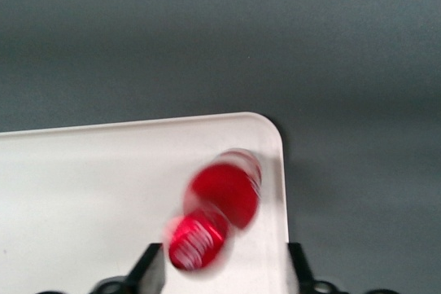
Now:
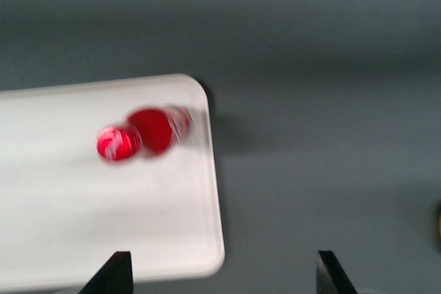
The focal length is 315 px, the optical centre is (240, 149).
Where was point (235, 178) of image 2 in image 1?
[313, 244]
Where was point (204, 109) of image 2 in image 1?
[277, 156]
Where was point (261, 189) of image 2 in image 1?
[346, 259]
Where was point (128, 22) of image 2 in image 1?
[184, 45]
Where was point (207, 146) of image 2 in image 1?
[278, 202]
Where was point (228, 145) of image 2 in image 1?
[305, 201]
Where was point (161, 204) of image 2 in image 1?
[216, 274]
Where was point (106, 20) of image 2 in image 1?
[157, 43]
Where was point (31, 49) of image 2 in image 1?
[64, 78]
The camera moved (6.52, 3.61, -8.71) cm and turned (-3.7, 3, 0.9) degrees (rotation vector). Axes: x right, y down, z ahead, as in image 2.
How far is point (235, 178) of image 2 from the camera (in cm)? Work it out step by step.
Same point in image 1: (313, 244)
Lens distortion: small
Without the rotation = (313, 244) rotated by (3.7, -3, -0.9) degrees = (296, 220)
Shift in x = 296 - 235 = 61 px
Pixels from centre = 296 - 240 = 56 px
Depth = (focal length × move right - pixels from centre × move ahead) / shift = (315 × 6.52 - 56 × (-8.71)) / 61 = (2053.8 - (-487.76)) / 61 = 2541.56 / 61 = 41.7 cm
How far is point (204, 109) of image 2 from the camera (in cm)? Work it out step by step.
Same point in image 1: (277, 156)
Lens distortion: small
Without the rotation = (277, 156) rotated by (3.7, -3, -0.9) degrees = (260, 135)
Shift in x = 260 - 204 = 56 px
Pixels from centre = 260 - 240 = 20 px
Depth = (focal length × move right - pixels from centre × move ahead) / shift = (315 × 6.52 - 20 × (-8.71)) / 56 = (2053.8 - (-174.2)) / 56 = 2228 / 56 = 39.8 cm
